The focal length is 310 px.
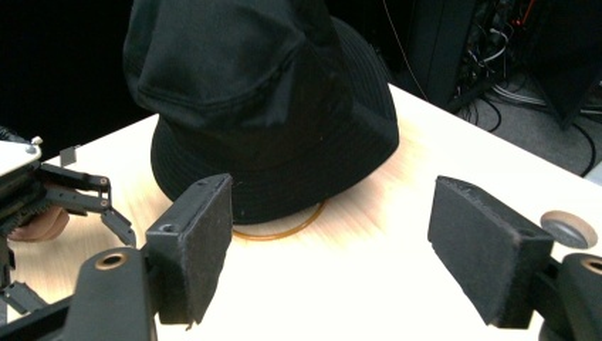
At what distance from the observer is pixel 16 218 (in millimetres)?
261

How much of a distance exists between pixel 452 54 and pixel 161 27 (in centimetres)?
133.0

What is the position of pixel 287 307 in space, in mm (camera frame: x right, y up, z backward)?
(-12, -131, -294)

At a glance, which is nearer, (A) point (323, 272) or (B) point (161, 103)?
(B) point (161, 103)

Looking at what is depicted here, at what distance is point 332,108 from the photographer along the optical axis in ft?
0.85

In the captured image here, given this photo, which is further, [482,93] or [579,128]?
[482,93]

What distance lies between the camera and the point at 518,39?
5.011 feet

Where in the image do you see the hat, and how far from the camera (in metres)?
(263,100), 0.218 metres

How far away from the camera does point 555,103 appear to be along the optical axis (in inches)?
53.57

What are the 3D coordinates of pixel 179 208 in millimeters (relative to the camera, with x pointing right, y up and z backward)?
(-30, -9, -76)

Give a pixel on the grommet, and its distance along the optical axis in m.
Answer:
[565, 229], 0.316 m

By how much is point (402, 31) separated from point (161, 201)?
1341 mm

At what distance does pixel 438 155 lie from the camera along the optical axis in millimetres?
405

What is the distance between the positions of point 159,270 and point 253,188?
23.1 centimetres

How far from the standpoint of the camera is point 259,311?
295mm

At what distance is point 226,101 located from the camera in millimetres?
211

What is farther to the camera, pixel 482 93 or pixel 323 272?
pixel 482 93

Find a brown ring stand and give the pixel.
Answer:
(281, 229)

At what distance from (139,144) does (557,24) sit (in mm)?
1765

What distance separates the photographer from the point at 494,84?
60.91 inches
